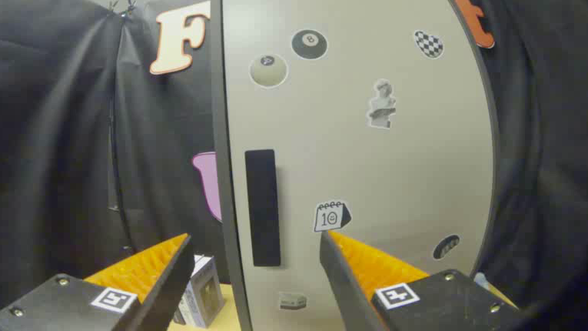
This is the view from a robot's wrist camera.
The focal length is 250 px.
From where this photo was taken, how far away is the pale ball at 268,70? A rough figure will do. 279 millimeters from the camera.
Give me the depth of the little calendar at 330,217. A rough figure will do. Roughly 285 millimeters from the viewpoint.
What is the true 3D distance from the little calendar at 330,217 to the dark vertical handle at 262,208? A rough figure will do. Estimated: 79 millimeters.
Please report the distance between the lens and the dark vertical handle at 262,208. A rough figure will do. Depth: 278 millimeters.
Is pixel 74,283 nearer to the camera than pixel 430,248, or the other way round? The closer one is pixel 74,283.
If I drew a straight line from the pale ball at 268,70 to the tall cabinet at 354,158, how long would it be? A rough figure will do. It's about 156 millimeters.
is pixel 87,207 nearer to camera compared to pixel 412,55 No
